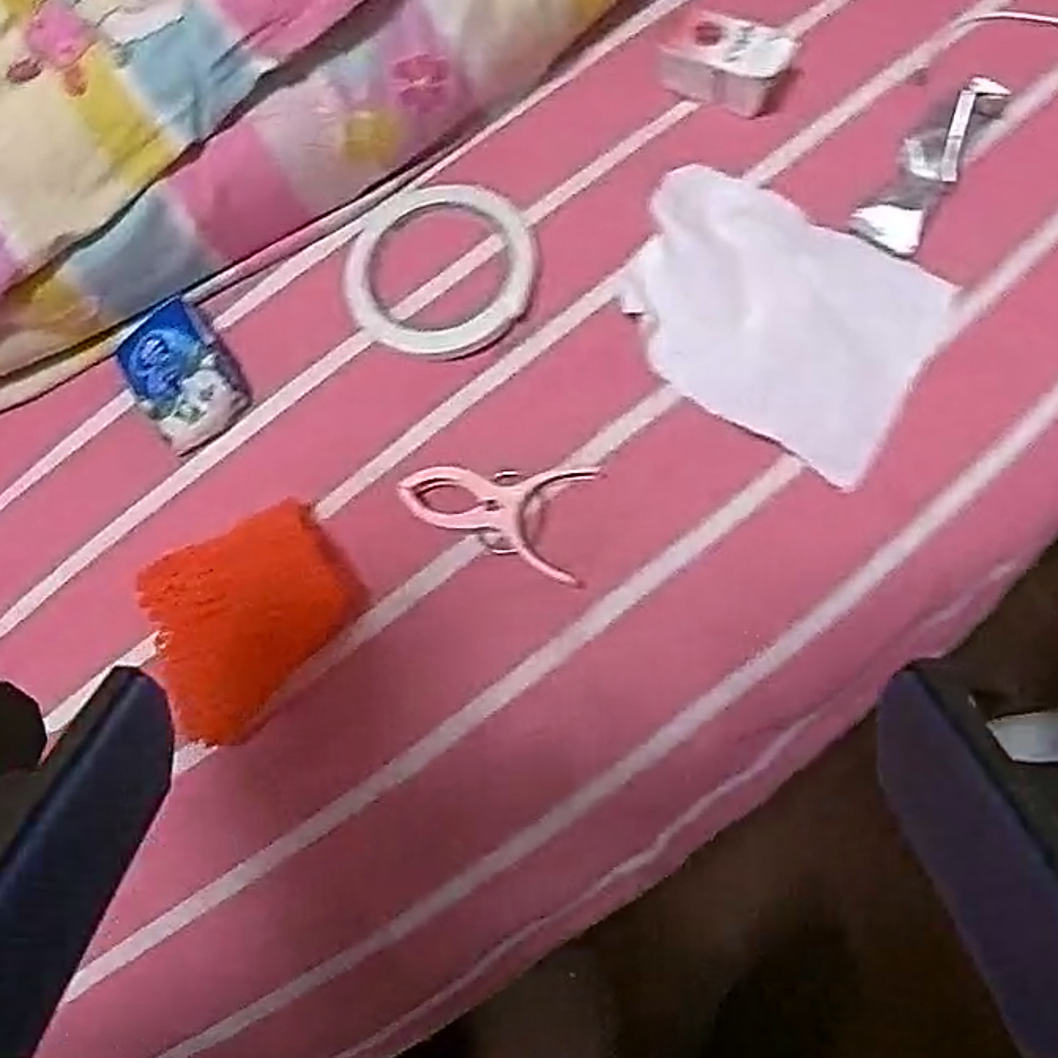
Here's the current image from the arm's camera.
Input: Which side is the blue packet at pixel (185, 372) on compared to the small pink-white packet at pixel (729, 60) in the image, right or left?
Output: left
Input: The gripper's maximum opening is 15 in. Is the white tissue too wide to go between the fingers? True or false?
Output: False
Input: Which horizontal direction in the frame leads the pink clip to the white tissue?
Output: right
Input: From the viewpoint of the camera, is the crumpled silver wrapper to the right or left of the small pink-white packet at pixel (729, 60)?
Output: right
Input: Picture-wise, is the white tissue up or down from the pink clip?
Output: up
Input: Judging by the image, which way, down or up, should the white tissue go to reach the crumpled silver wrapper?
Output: up
